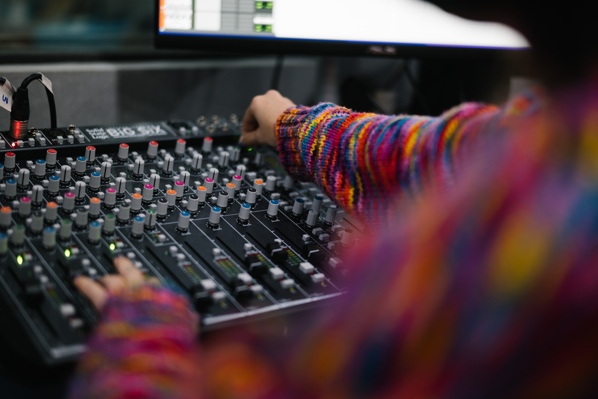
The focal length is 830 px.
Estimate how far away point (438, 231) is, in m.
0.646
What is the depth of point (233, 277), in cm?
83.4
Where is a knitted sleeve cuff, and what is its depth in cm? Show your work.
Position in the image: (301, 138)
Opposite edges: (293, 177), (308, 107)
Apparent span = sqrt((308 - 293)**2 + (177 - 107)**2) = 72 px
Real span ~ 8.5 cm
Depth = focal length * real span / apparent span = 830 * 8.5 / 72 = 98.0 cm
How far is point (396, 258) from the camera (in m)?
0.653
